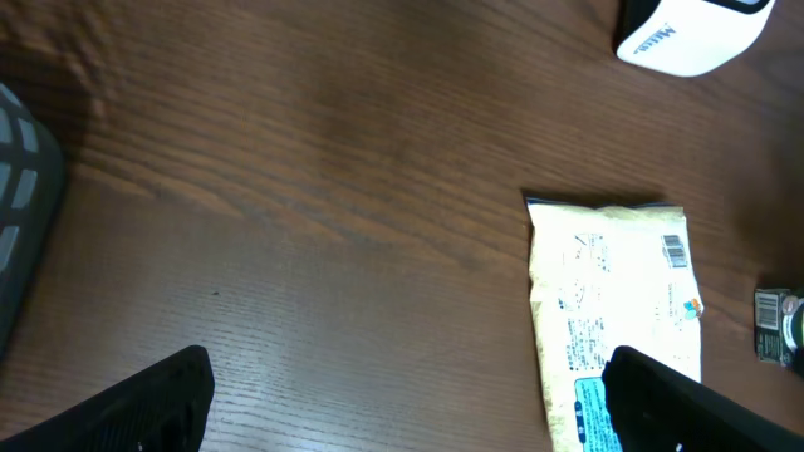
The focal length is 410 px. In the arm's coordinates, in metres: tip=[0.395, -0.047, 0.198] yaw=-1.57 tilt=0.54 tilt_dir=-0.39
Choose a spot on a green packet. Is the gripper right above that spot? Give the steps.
Green packet: pixel (776, 301)
Going straight down, the gripper lands at: (340, 283)
Error right in the picture ≈ 0.381 m
Error up in the picture ≈ -0.021 m
Picture right, in the arm's axes = (cos(yaw), sin(yaw)) = (cos(-1.57), sin(-1.57)) = (0.001, -1.000)
Picture up, in the arm's axes = (-sin(yaw), cos(yaw)) = (1.000, 0.001)
Move = error right × picture right + error up × picture up = 0.381 × (0.001, -1.000) + (-0.021) × (1.000, 0.001) = (-0.021, -0.381) m
Target = tip + move = (0.395, -0.047) + (-0.021, -0.381) = (0.374, -0.428) m
Distance to move = √((-0.021)² + (-0.381)²) = 0.382 m
Lined up (within 0.02 m)? 0.382 ≥ 0.02, so no
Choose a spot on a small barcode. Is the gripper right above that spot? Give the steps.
Small barcode: pixel (673, 245)
Going straight down, the gripper lands at: (340, 283)
Error right in the picture ≈ 0.238 m
Error up in the picture ≈ 0.029 m
Picture right, in the arm's axes = (cos(yaw), sin(yaw)) = (cos(-1.57), sin(-1.57)) = (0.001, -1.000)
Picture up, in the arm's axes = (-sin(yaw), cos(yaw)) = (1.000, 0.001)
Move = error right × picture right + error up × picture up = 0.238 × (0.001, -1.000) + 0.029 × (1.000, 0.001) = (0.029, -0.238) m
Target = tip + move = (0.395, -0.047) + (0.029, -0.238) = (0.424, -0.285) m
Distance to move = √(0.029² + (-0.238)²) = 0.240 m
Lined up (within 0.02 m)? 0.240 ≥ 0.02, so no
